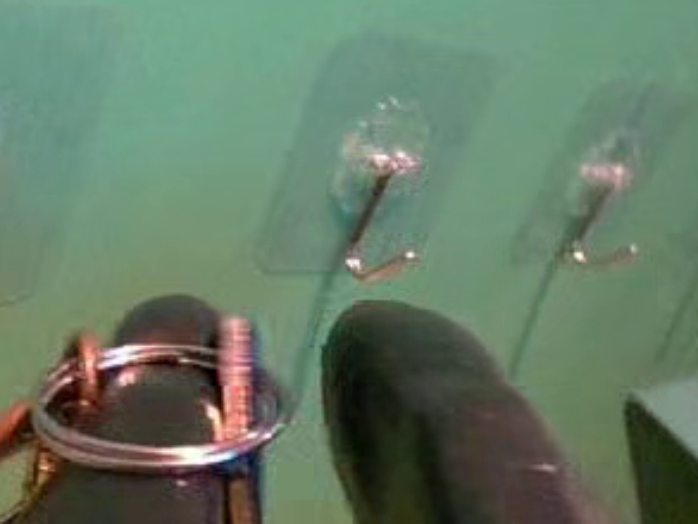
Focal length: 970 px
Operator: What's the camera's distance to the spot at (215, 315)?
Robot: 9.4cm
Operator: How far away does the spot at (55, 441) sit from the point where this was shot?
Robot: 7.3cm
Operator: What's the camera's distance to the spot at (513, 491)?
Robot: 6.9cm
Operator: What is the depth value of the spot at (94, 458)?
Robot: 7.0cm
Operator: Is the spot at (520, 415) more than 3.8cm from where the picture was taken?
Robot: yes
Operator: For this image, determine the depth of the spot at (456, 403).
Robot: 7.8cm
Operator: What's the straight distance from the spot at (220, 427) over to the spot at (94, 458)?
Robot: 1.1cm
